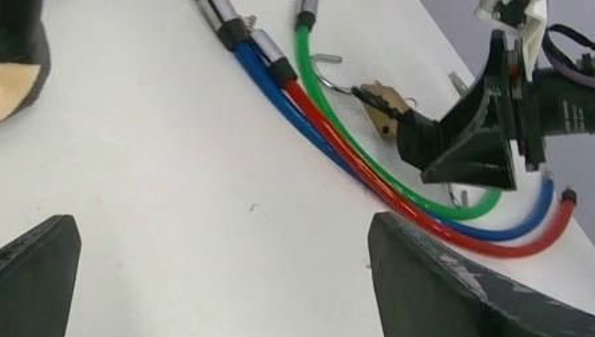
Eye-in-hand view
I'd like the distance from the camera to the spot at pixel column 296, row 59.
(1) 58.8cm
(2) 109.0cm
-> (1)
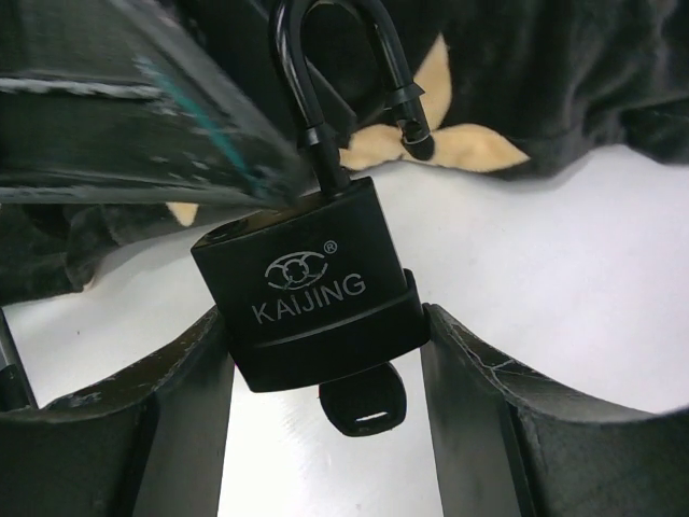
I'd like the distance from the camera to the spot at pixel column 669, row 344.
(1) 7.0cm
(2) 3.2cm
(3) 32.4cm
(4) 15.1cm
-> (3)
